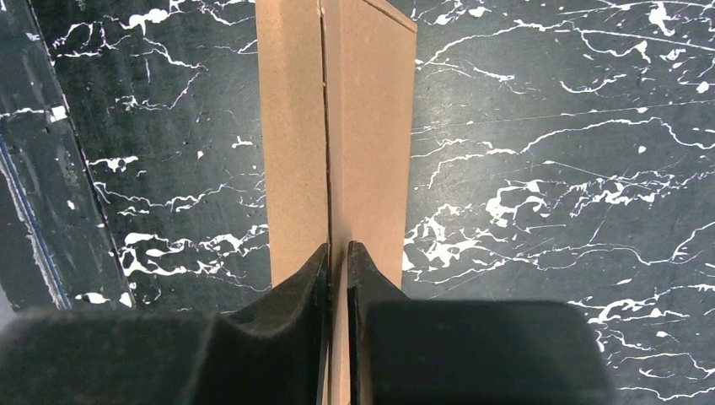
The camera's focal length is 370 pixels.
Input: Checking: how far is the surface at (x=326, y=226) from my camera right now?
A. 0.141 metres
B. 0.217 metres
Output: A.
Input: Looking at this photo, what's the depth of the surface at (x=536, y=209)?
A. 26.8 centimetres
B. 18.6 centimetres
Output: A.
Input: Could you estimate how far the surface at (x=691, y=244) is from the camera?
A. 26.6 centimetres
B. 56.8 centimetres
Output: A.
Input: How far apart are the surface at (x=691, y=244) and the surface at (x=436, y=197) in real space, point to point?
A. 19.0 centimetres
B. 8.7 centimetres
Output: A.
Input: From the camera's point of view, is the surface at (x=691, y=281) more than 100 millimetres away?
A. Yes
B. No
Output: A.
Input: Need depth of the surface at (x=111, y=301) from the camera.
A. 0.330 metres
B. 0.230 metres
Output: A.
